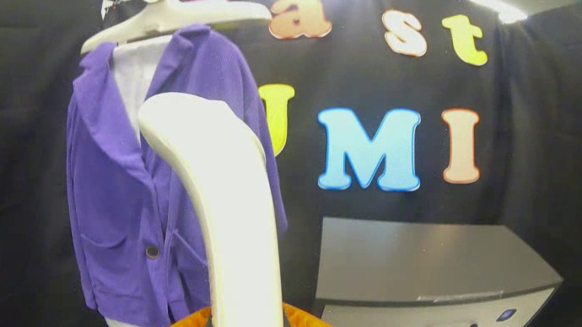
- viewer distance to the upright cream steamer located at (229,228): 0.11 m
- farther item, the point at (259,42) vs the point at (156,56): the point at (259,42)
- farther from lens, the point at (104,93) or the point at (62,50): the point at (62,50)
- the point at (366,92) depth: 0.91 m
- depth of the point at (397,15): 0.86 m
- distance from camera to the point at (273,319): 0.09 m
